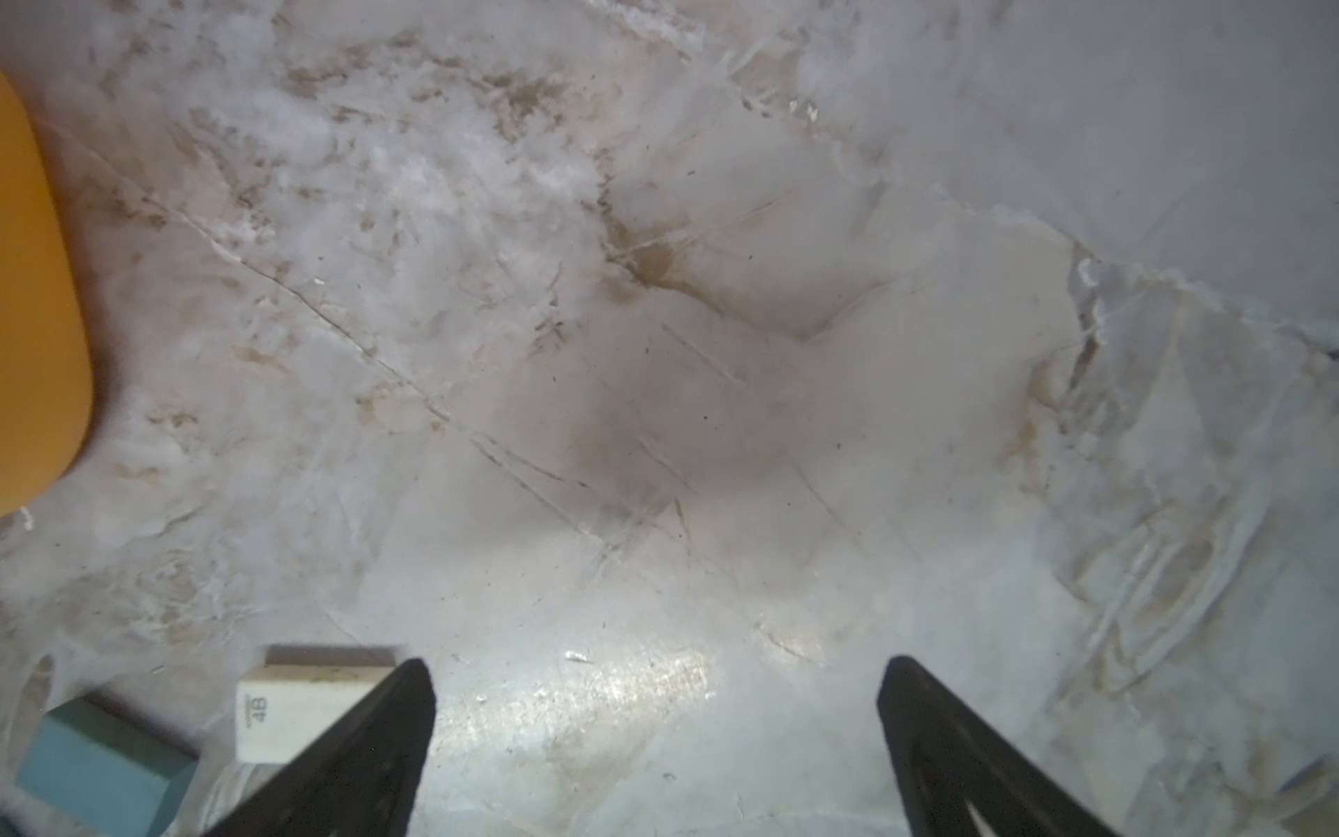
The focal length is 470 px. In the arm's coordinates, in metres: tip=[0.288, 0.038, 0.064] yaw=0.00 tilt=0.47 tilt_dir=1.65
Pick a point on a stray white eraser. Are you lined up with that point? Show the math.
Stray white eraser: at (290, 699)
Where the gripper would land: (670, 591)
Gap right in the image: about -0.113 m
Gap up in the image: about -0.028 m
Image right, in the arm's axes = (cos(yaw), sin(yaw)) = (cos(0.00), sin(0.00)) = (1.000, 0.000)
Image up, in the arm's axes = (-sin(yaw), cos(yaw)) = (0.000, 1.000)
Move = gap right * image right + gap up * image up = -0.113 * (1.000, 0.000) + (-0.028) * (0.000, 1.000) = (-0.113, -0.028) m
Target = tip + move = (0.288, 0.038) + (-0.113, -0.028) = (0.175, 0.010) m
Length of the move = sqrt((-0.113)^2 + (-0.028)^2) = 0.116 m
Lined up (within 0.02 m)? 0.116 >= 0.02, so no
